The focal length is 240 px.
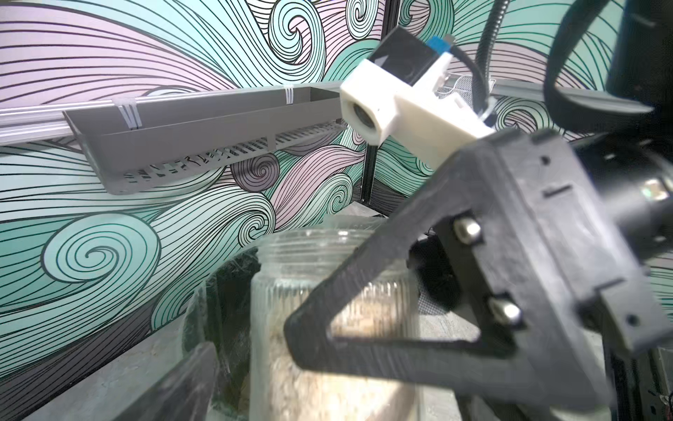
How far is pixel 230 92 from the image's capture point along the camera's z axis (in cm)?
41.3

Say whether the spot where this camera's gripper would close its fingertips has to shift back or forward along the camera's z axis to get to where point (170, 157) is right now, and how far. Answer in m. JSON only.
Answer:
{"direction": "forward", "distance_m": 0.171}

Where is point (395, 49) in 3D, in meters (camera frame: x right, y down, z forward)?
(0.032, -0.079, 0.121)

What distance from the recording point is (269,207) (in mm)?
622

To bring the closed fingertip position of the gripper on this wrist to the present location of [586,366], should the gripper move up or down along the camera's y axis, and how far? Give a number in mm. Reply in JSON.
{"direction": "up", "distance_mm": 19}

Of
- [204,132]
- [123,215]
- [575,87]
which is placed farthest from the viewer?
[575,87]

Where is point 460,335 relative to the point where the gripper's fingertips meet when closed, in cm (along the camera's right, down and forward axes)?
(26.8, 18.6, 39.9)

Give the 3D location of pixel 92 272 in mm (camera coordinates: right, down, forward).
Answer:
(-393, 88, 386)

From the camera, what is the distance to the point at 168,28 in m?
0.34

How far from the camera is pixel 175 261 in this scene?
0.49m

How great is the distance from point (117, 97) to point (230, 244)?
13.21 inches

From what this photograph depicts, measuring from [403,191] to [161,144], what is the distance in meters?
0.74

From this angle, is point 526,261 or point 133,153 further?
point 133,153

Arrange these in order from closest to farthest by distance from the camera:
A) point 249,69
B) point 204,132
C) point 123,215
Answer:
point 204,132 < point 123,215 < point 249,69

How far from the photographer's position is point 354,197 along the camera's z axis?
3.052ft

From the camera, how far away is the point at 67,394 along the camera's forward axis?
1.252 ft

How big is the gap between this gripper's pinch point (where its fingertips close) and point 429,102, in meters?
0.11

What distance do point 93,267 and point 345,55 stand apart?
0.67m

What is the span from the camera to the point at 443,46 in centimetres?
12.5

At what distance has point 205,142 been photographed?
0.29 meters

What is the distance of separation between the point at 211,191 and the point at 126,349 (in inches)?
13.28

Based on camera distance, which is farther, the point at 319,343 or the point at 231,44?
the point at 231,44

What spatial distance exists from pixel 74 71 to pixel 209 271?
0.40 meters

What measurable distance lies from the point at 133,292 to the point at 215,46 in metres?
0.44

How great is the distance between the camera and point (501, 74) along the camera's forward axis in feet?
1.83

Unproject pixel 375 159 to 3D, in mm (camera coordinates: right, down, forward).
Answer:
(157, -190, 864)

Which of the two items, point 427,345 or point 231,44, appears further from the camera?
point 231,44
